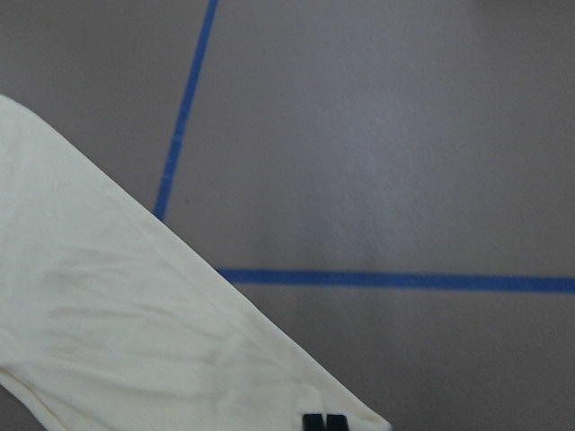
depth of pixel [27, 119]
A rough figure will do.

Its depth is about 38 centimetres.

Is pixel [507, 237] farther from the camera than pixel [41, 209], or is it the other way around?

Pixel [41, 209], it's more distant.

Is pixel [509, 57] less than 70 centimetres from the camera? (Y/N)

Y

